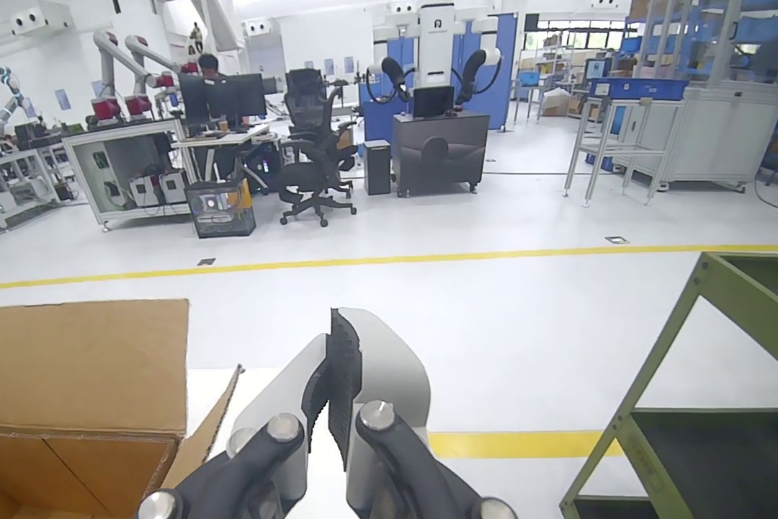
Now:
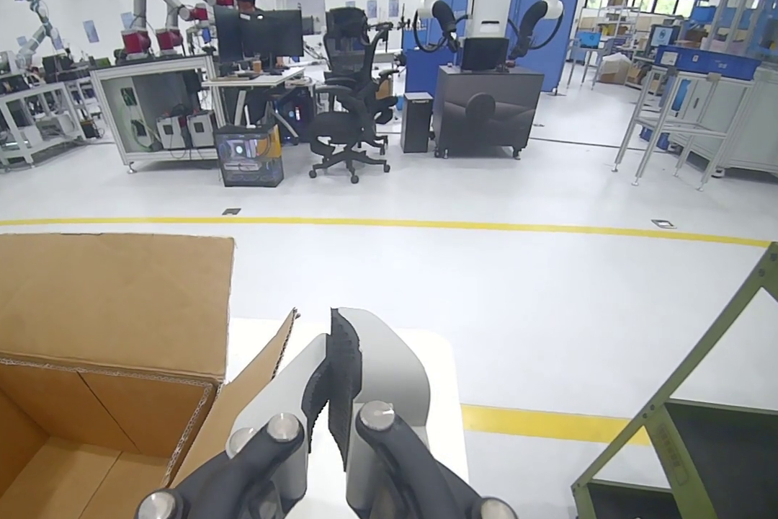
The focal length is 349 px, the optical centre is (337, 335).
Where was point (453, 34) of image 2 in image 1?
[402, 86]
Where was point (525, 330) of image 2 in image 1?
[499, 353]
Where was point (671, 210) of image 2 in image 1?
[622, 227]
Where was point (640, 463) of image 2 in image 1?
[624, 475]
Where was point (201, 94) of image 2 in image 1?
[171, 154]
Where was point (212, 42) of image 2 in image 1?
[180, 106]
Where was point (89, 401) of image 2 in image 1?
[56, 466]
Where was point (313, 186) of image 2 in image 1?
[284, 232]
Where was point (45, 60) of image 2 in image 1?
[18, 128]
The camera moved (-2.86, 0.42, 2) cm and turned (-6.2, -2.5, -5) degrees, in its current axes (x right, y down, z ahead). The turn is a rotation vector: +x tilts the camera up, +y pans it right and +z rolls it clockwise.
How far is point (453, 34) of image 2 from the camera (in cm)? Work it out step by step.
In image 1: (402, 86)
Lens distortion: too large to triangulate
Estimated depth ≈ 269.5 cm
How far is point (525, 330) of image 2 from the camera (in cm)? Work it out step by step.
In image 1: (499, 353)
Lens distortion: small
With the camera's turn undone = (499, 353) rotated by (6.2, 2.5, 5) degrees = (517, 330)
Shift in x = 517 - 525 = -8 px, too small to triangulate
Estimated depth ≈ 141.7 cm
